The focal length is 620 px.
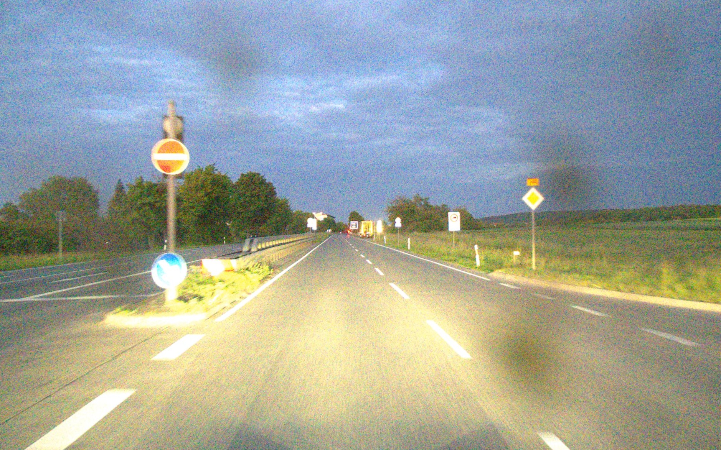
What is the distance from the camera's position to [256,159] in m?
11.3

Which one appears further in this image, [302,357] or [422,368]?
[302,357]

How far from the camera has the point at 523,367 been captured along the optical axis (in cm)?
701

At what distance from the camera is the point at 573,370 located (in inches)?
273

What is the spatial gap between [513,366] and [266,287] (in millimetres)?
9757

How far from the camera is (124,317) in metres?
9.65

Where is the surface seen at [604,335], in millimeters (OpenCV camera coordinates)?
(3678, 1596, 9329)

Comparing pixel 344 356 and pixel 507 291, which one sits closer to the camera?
pixel 344 356

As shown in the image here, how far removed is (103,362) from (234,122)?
18.3ft

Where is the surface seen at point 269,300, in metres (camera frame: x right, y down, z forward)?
(-1.89, 1.51, 12.98)

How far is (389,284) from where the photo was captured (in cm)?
1754

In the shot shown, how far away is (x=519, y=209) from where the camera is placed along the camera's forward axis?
22.2 metres

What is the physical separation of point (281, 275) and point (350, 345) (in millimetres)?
12413

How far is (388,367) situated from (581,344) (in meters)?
3.23

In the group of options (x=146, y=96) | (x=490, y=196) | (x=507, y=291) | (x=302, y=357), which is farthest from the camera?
(x=490, y=196)

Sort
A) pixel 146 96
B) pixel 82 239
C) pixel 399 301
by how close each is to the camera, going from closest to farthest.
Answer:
pixel 146 96 < pixel 399 301 < pixel 82 239

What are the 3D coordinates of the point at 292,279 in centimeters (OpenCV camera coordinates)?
(-204, 156, 1873)

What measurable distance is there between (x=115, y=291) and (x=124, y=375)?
9512 mm

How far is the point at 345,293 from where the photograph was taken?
14748 millimetres

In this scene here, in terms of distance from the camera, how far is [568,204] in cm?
2177

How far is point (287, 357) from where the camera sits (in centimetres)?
723

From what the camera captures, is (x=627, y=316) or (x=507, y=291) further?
(x=507, y=291)

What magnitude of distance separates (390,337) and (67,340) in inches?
171
